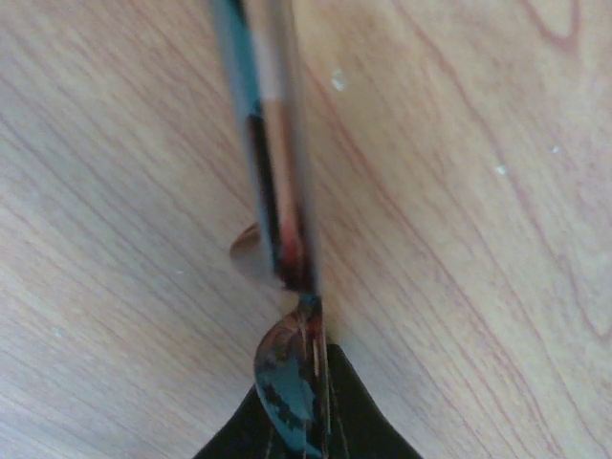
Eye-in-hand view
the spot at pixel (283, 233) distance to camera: 3.0 inches
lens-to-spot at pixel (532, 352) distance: 3.6 inches
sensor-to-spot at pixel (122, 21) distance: 2.3 inches
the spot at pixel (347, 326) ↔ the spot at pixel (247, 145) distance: 1.9 inches
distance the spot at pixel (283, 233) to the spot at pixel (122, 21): 1.8 inches
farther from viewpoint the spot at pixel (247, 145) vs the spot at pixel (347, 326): the spot at pixel (347, 326)
